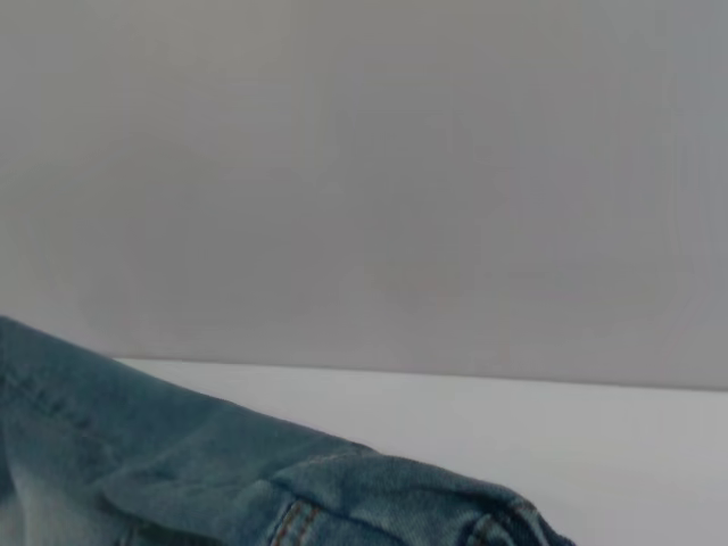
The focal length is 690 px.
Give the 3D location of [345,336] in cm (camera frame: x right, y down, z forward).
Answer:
(-2.0, 4.6, 50.9)

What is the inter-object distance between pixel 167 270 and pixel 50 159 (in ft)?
0.445

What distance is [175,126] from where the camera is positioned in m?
0.490

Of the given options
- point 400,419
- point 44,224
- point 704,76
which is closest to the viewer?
point 704,76

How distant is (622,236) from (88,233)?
18.36 inches

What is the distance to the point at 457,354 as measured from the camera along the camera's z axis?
18.00 inches

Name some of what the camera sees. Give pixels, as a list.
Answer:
- denim (205,466)

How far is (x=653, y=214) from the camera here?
345 millimetres

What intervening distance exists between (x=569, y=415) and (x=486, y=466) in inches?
2.27

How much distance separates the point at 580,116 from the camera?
33.8cm

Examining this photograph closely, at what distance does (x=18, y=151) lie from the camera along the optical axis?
0.608 m

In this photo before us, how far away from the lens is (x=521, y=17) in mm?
328

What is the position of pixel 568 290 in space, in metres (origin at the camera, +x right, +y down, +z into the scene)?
(0.111, 0.009, 0.391)

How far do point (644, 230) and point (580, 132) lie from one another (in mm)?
60

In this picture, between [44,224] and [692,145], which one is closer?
[692,145]

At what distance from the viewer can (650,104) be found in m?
0.320

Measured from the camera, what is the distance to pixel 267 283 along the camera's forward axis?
52.6cm

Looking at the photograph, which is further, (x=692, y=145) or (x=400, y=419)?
(x=400, y=419)
